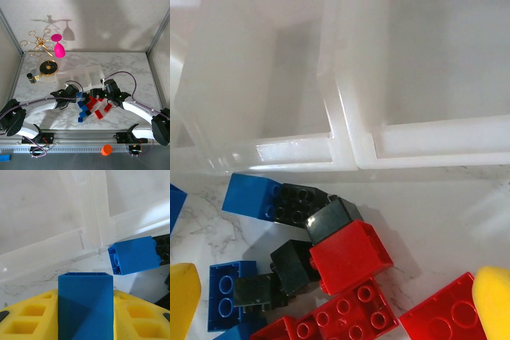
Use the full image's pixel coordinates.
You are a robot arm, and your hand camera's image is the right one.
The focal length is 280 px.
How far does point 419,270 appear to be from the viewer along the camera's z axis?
180 millimetres

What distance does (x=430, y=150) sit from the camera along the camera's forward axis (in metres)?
0.171

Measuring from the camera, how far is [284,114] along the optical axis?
0.856 ft

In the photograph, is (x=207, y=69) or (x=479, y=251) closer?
(x=479, y=251)

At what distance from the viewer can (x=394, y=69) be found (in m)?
0.230

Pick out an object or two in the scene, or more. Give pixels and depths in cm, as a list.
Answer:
- loose legos (346, 262): 16.9 cm

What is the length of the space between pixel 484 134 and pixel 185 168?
0.808 feet

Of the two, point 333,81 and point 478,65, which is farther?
point 478,65

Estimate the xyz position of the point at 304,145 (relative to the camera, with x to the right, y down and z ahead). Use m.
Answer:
(-0.026, -0.018, 0.200)

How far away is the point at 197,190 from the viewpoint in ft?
0.925

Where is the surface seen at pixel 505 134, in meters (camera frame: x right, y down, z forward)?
(0.089, -0.019, 0.151)

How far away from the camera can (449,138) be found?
0.163 metres

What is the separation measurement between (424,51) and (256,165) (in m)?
0.163

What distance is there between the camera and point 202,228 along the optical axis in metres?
0.264

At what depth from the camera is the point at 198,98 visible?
20.6cm

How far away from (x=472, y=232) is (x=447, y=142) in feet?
0.196

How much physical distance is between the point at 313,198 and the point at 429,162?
0.276 ft

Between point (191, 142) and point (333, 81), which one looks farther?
point (191, 142)
